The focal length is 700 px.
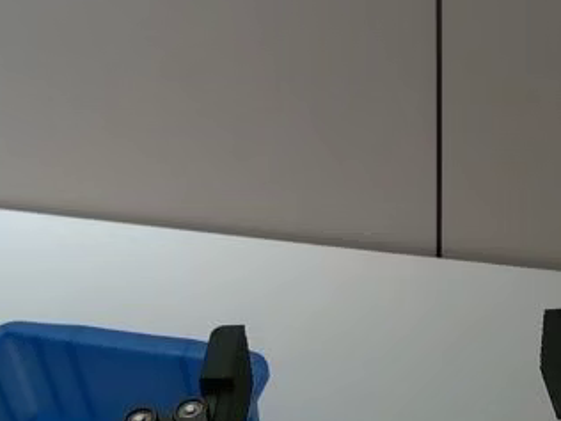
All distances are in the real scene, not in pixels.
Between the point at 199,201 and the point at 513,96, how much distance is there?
1.008 ft

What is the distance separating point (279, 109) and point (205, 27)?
8.9 cm

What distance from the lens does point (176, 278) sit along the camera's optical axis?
0.608 metres

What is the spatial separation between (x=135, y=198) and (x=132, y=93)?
110mm

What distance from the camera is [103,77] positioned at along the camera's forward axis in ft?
2.079

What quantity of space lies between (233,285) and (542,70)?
29.9 centimetres

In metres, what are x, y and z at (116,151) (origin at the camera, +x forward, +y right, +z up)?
(0.672, -0.150, 0.055)

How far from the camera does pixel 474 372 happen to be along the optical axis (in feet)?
1.552

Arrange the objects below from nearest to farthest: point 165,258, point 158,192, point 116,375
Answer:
point 116,375 < point 165,258 < point 158,192

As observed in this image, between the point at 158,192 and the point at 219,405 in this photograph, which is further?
the point at 158,192

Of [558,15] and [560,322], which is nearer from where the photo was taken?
[560,322]

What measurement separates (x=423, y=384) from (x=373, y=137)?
202mm

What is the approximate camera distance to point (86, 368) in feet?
1.474

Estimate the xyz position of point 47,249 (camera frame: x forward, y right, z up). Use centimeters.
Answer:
(66.5, -20.7, -3.4)

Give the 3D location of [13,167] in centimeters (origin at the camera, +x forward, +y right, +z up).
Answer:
(72.8, -26.1, 4.4)

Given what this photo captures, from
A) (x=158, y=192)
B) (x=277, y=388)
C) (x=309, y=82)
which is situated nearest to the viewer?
(x=277, y=388)

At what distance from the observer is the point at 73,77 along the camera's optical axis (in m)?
0.645

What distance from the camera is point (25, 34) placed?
63.9 cm

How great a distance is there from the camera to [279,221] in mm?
646

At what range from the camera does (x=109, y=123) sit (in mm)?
659

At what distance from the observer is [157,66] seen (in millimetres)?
608

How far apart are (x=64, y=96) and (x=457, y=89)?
35.8 centimetres

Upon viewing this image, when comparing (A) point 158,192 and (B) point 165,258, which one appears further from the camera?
(A) point 158,192
